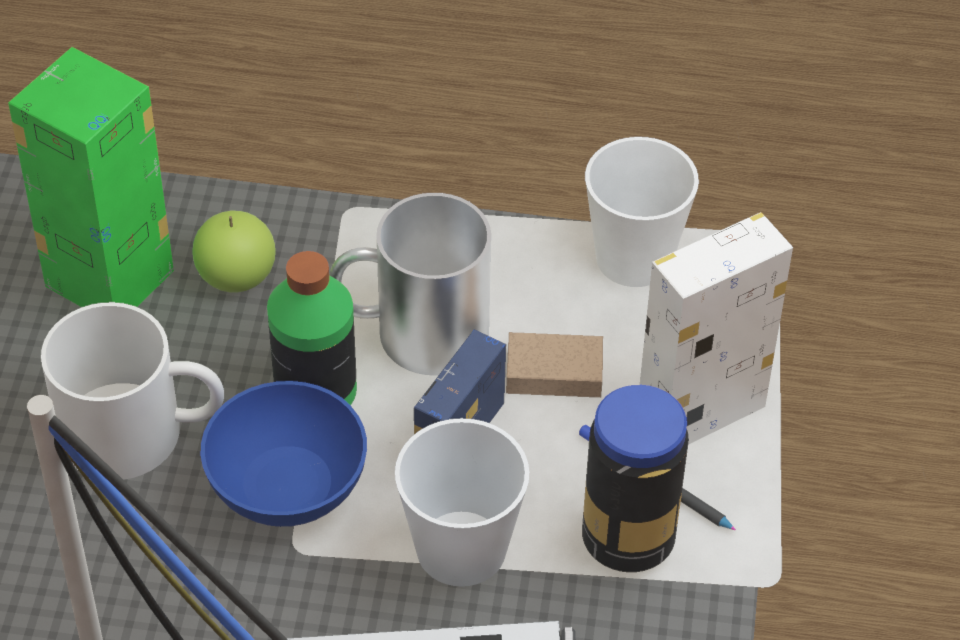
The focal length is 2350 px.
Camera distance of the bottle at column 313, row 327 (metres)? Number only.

1.7

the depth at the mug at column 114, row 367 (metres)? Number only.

1.7

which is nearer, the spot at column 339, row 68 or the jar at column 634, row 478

jar at column 634, row 478

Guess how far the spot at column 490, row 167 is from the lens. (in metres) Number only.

2.9

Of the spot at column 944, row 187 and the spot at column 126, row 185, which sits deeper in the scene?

spot at column 944, row 187

